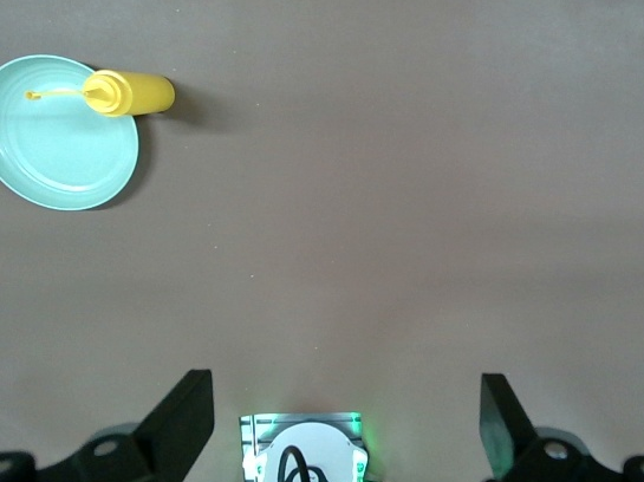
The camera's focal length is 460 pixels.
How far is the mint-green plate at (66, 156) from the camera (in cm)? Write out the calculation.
Real span ~ 19.5 cm
Opposite edges: (69, 59), (69, 209)
Apparent span = 209 - 59 = 150 px
Depth = focal length * real span / apparent span = 460 * 19.5 / 150 = 59.8 cm
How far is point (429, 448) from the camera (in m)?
0.782
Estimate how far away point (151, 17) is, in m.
0.578
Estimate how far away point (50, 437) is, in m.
0.725
